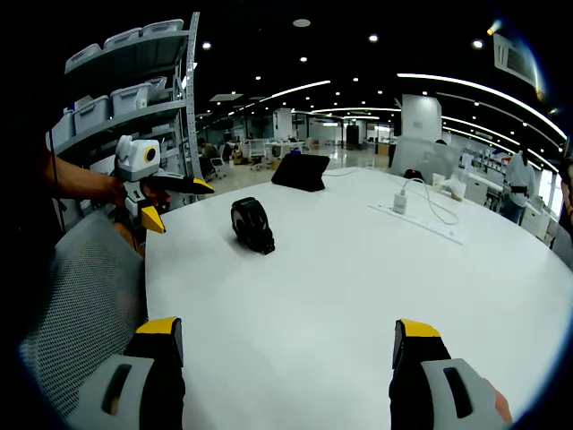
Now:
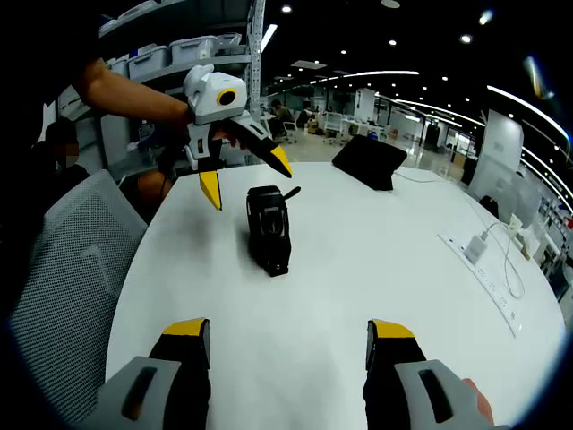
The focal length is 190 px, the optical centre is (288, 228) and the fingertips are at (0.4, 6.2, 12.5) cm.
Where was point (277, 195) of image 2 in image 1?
[254, 200]
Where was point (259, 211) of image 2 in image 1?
[246, 212]
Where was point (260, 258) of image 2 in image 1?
[254, 245]
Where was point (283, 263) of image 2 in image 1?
[270, 243]
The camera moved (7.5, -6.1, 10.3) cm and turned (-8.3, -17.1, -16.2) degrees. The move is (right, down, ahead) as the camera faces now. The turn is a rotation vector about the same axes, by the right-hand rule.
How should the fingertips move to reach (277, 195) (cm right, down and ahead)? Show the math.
In image 1: (254, 200)
Lens distortion: small
With the camera's turn undone = (254, 200) rotated by (8.3, 17.1, 16.2) degrees = (324, 171)
Shift in x = 324 - 277 = 47 px
Pixels from centre = 324 - 288 = 36 px
Depth = (focal length * move right - pixels from centre * move ahead) / shift = (190 * 7.5 - 36 * 10.3) / 47 = (1425 - 370.8) / 47 = 1054.2 / 47 = 22.4 cm
Right of the camera = (x - centre x) * depth / focal length = (277 - 288) * 22.4 / 190 = -1.3 cm
Down from the camera = (y - centre y) * depth / focal length = (195 - 228) * 22.4 / 190 = -3.9 cm
Offset = (right, down, depth) - fingertips = (-1.3, -3.9, 22.4) - (0.4, 6.2, 12.5) = (-1.7, -10.1, 9.9) cm
Would closing now pinch that exact spot? no
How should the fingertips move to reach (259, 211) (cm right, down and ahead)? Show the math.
In image 1: (246, 212)
Lens distortion: small
With the camera's turn undone = (246, 212) rotated by (8.3, 17.1, 16.2) degrees = (313, 181)
Shift in x = 313 - 259 = 54 px
Pixels from centre = 313 - 288 = 25 px
Depth = (focal length * move right - pixels from centre * move ahead) / shift = (190 * 7.5 - 25 * 10.3) / 54 = (1425 - 257.5) / 54 = 1167.5 / 54 = 21.6 cm
Right of the camera = (x - centre x) * depth / focal length = (259 - 288) * 21.6 / 190 = -3.3 cm
Down from the camera = (y - centre y) * depth / focal length = (211 - 228) * 21.6 / 190 = -1.9 cm
Offset = (right, down, depth) - fingertips = (-3.3, -1.9, 21.6) - (0.4, 6.2, 12.5) = (-3.7, -8.1, 9.1) cm
Would closing now pinch that exact spot? no
